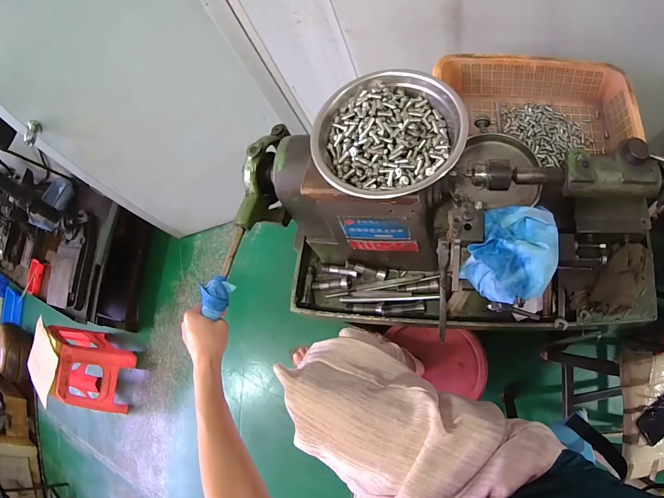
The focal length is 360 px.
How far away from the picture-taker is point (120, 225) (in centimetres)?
176.1

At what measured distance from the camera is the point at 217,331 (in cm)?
46.4

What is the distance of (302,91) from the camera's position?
953 millimetres

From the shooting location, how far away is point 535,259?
0.377m

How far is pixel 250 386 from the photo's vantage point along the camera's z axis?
4.817 feet

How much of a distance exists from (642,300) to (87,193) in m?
2.655

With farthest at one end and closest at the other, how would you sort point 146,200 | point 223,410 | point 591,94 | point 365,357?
point 146,200 → point 591,94 → point 365,357 → point 223,410

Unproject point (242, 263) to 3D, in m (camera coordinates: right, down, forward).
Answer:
(-0.410, 0.070, 1.598)

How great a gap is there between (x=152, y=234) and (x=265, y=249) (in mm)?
755

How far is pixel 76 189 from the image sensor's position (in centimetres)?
193.6

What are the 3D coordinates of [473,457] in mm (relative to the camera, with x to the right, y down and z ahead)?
(150, 251, 347)

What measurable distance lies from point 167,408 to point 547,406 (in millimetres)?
1685

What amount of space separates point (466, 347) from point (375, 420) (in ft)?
1.852

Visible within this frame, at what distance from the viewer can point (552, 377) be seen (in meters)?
1.067

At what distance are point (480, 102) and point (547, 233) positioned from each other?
43.0 cm

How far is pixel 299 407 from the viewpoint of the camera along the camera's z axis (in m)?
0.415

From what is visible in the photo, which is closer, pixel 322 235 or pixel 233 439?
pixel 233 439

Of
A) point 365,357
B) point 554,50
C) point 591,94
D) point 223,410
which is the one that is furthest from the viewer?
point 554,50

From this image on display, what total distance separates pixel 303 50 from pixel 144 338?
1.652 m

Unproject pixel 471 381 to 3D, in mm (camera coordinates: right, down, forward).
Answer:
(342, 351, 832)

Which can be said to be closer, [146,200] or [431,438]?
[431,438]

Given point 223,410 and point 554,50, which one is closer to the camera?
point 223,410

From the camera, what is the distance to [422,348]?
0.924 m
